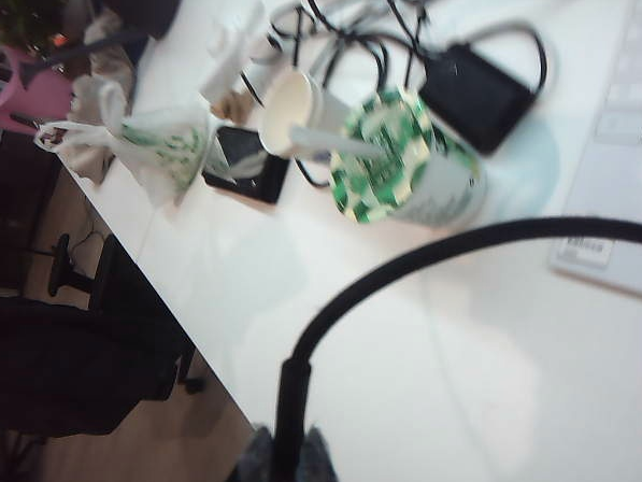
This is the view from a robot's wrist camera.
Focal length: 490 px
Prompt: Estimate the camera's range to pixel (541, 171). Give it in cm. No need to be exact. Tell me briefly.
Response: Roughly 34 centimeters.

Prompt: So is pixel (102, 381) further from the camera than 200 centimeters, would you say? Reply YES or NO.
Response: NO

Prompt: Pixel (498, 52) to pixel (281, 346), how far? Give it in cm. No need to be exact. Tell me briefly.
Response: Straight line: 35 centimeters.

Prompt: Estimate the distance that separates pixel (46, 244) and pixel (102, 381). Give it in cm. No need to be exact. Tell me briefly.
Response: Close to 332 centimeters.

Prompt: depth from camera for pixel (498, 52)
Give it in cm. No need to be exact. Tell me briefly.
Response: I'd say 38 centimeters.

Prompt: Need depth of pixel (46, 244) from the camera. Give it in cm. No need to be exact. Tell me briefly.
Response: 420 centimeters.

